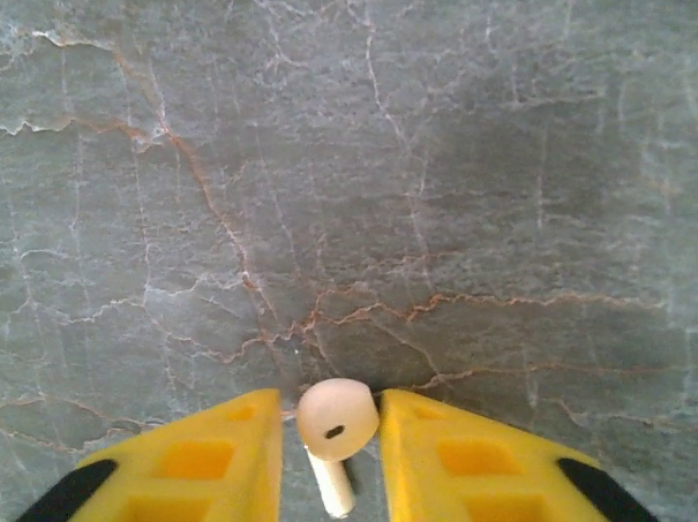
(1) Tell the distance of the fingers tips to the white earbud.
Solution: 0.6 centimeters
